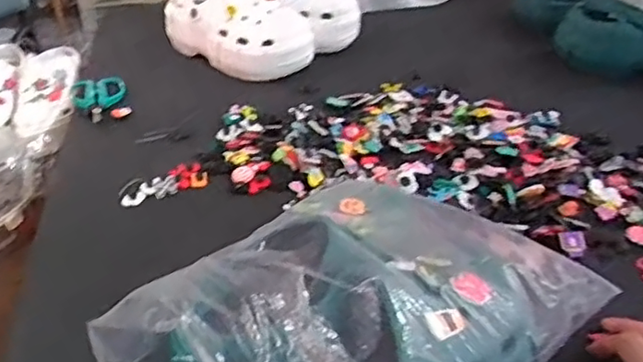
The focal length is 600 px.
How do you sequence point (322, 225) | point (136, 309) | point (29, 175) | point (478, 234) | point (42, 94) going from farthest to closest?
1. point (42, 94)
2. point (29, 175)
3. point (478, 234)
4. point (322, 225)
5. point (136, 309)

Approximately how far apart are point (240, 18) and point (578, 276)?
1.869 ft

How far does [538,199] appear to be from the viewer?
2.264 feet

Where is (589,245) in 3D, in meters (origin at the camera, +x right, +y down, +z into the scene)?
(0.249, 0.065, 0.648)

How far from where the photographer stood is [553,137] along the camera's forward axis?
2.604 feet

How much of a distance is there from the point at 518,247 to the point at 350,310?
0.598 ft

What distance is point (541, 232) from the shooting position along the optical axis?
2.140 feet

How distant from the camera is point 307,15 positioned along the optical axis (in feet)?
3.076

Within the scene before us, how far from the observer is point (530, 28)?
97.5 centimetres

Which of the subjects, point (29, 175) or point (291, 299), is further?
point (29, 175)

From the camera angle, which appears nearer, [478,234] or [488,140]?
[478,234]

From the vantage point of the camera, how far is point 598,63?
0.926 m

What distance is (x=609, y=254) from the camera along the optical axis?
644 millimetres

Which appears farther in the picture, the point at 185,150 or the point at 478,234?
the point at 185,150

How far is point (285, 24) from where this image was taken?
34.60 inches

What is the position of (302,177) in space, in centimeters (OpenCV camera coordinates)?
(-2.7, -0.3, 70.4)

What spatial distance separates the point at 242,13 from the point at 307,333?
0.613 m

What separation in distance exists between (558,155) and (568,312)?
297 mm

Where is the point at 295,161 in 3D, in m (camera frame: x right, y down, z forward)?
(-0.035, -0.022, 0.725)

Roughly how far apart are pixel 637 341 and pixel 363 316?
0.228 m

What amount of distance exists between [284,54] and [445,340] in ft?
1.787

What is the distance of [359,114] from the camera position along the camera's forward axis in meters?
0.818

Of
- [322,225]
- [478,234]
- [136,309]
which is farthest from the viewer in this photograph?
[478,234]
